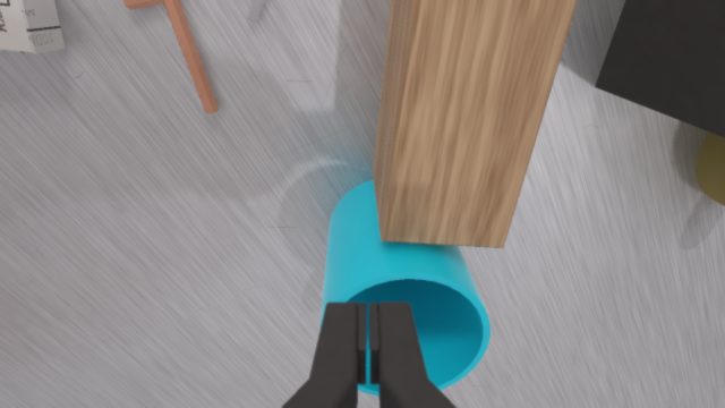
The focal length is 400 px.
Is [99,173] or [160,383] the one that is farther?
[160,383]

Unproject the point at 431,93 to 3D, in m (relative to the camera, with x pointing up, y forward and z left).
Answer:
(0.037, 0.135, -0.023)

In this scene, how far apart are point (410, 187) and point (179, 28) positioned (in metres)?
0.131

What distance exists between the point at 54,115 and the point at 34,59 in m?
0.027

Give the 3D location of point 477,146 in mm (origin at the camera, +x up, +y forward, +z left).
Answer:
(21, 145, -41)

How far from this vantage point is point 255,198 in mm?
235

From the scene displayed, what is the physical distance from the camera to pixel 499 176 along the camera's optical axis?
0.150m

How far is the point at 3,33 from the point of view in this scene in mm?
171

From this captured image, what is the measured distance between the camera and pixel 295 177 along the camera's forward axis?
0.229 meters

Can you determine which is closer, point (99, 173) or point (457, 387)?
point (99, 173)

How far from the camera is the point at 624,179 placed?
0.772ft

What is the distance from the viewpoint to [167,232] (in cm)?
24.4

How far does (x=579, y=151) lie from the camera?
0.742 ft

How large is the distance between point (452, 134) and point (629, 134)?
5.56 inches

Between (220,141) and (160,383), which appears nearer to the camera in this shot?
(220,141)

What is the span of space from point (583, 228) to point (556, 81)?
0.097m

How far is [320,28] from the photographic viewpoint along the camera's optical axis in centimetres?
19.3
